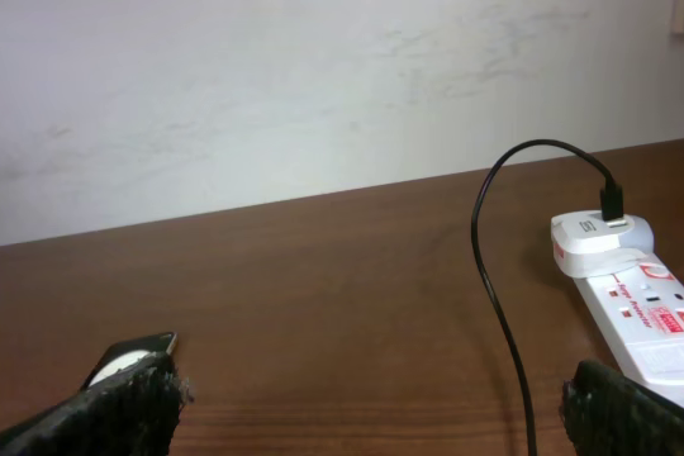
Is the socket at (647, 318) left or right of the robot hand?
Right.
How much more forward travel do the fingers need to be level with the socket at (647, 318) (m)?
Approximately 0.157 m.
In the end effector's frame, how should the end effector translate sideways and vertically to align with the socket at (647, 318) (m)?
Right by 0.183 m, down by 0.101 m.
